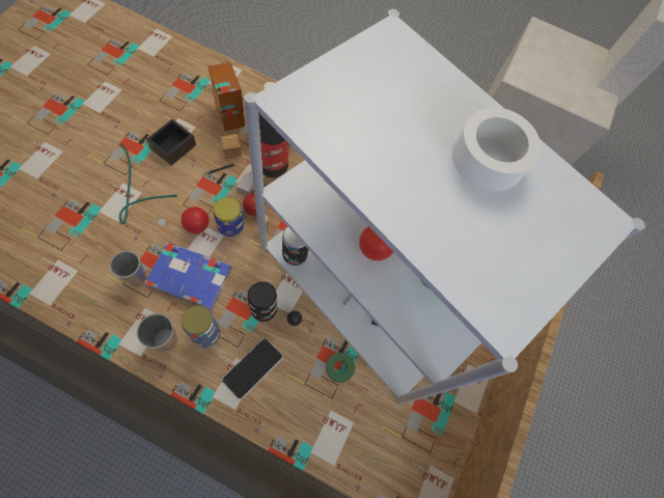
(1) Distance between the block @ x=231, y=146 and the cup @ x=157, y=332 please
In mm, please.
Solution: Just about 531 millimetres.
(2) Distance between the point at x=540, y=443 and the can @ x=263, y=301 please
In mm, please.
Solution: Just about 1490 millimetres.
(3) Distance between the point at x=381, y=165 and the point at x=157, y=145 please
In mm, please.
Solution: Just about 808 millimetres.
(4) Distance between the point at x=625, y=191 and the point at x=379, y=422 please
In mm, please.
Solution: Just about 2112 millimetres.
(5) Distance between the point at x=301, y=429 and the point at x=617, y=396 please
In mm, please.
Solution: Just about 1637 millimetres.
(6) Where along the depth axis is the block @ x=231, y=146, counting from the camera? In mm, please.
Solution: Depth: 1250 millimetres.
(7) Find the distance between the point at x=625, y=191 and the camera. In mm, please.
Solution: The depth is 2411 millimetres.
